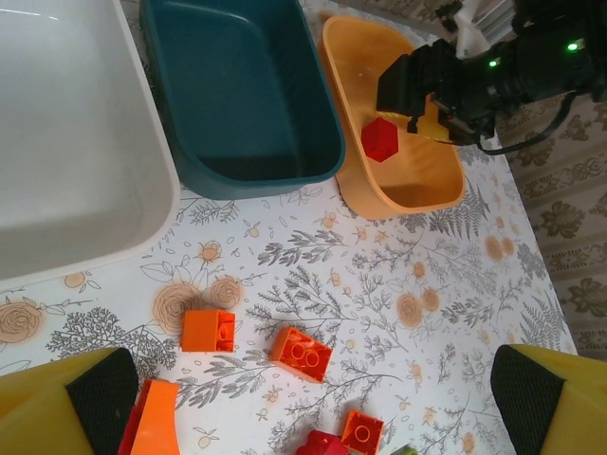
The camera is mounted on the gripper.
Prompt: Hey, if someone wanted to slide the red lego at (380, 135) so it lines up with the gripper, would they push it right or left in the photo?
(A) right (B) left
Response: (B)

Prompt: Relative to the photo, should the orange sloped plastic brick at (300, 354) be pushed down or up so it arrives at the red lego at (380, 135)?
(A) down (B) up
Response: (B)

